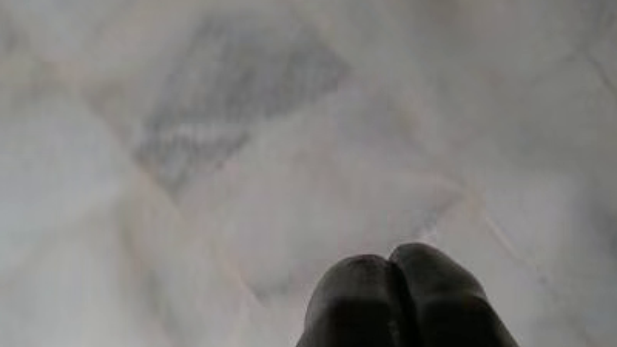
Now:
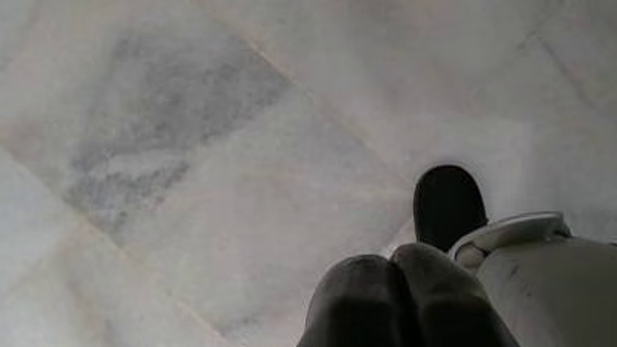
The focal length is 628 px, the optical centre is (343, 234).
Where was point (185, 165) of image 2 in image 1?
[247, 137]
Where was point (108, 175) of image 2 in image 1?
[176, 138]
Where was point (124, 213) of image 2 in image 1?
[184, 174]
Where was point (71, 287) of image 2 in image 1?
[124, 237]
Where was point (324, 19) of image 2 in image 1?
[391, 18]
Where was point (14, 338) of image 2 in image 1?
[63, 279]
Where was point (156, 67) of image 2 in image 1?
[234, 45]
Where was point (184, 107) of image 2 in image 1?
[253, 83]
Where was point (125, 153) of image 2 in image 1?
[194, 119]
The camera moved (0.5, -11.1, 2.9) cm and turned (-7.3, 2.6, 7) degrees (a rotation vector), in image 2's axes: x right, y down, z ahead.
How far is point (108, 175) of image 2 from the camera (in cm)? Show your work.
Match in image 1: (176, 138)
Lens distortion: small
With the camera's turn undone = (176, 138) rotated by (7.3, -2.6, -7) degrees = (124, 76)
Parallax in y = 76 − 175 = -99 px
Pixels from centre = 76 − 234 = -158 px
Depth = (focal length × move down − pixels from centre × move ahead) ÷ parallax = (628 × (-11.1) − (-158) × 2.9) ÷ (-99) = (-6970.8 − (-458.2)) ÷ (-99) = -6512.6 ÷ (-99) = 65.8 cm
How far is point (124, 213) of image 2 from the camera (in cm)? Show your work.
Match in image 1: (184, 174)
Lens distortion: small
With the camera's turn undone = (184, 174) rotated by (7.3, -2.6, -7) degrees = (139, 113)
Parallax in y = 113 − 213 = -100 px
Pixels from centre = 113 − 234 = -121 px
Depth = (focal length × move down − pixels from centre × move ahead) ÷ parallax = (628 × (-11.1) − (-121) × 2.9) ÷ (-100) = (-6970.8 − (-350.9)) ÷ (-100) = -6619.9 ÷ (-100) = 66.2 cm
